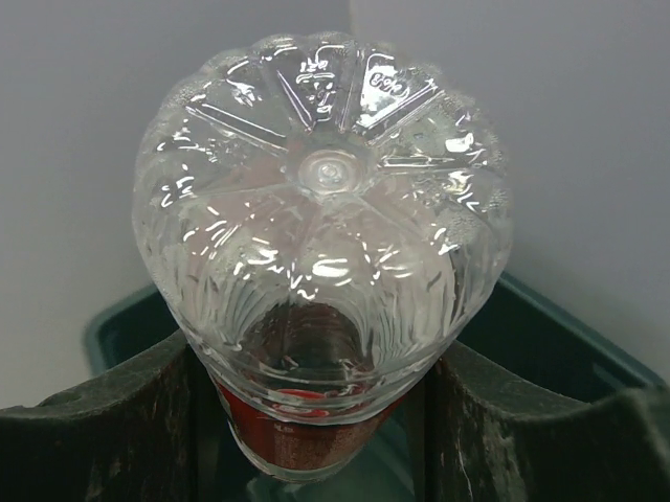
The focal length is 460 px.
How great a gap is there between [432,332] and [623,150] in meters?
0.243

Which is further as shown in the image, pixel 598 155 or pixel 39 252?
pixel 39 252

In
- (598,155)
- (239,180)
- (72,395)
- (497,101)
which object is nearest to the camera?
(72,395)

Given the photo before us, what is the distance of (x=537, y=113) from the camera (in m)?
0.306

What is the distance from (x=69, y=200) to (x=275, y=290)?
1.219ft

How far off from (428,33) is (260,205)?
33.2cm

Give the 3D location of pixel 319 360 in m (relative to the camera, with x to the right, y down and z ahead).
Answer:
(-0.003, 0.021, 0.086)

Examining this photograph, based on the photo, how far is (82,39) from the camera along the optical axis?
0.327 metres

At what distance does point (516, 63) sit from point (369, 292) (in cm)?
28.0

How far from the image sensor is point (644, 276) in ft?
0.952

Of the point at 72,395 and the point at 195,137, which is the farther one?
the point at 195,137

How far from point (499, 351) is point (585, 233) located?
11.5cm

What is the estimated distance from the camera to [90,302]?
0.448 metres

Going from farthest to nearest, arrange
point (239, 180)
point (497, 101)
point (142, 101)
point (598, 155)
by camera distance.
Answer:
point (142, 101), point (497, 101), point (598, 155), point (239, 180)

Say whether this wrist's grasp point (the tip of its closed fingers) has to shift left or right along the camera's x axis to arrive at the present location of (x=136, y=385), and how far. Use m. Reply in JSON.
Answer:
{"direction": "left", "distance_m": 0.028}

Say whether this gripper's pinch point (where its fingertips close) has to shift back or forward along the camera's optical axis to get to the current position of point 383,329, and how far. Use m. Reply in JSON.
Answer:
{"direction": "back", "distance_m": 0.061}

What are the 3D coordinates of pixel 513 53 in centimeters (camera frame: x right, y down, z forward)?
(12.0, -13.3, 30.5)

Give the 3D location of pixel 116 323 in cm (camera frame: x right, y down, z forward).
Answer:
(-17.2, 5.7, 35.5)

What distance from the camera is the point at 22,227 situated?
1.237 feet

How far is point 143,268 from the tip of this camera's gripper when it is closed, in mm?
360

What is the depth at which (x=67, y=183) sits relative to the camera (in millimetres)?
376

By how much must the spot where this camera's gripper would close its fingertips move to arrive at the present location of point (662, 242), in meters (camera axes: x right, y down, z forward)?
(0.204, -0.025, 0.121)

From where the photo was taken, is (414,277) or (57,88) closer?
(414,277)

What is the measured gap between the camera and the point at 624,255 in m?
0.296

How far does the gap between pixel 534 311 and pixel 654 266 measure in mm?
77

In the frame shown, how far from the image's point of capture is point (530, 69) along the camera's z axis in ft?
0.973

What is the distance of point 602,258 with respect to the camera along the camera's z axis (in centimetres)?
31.2
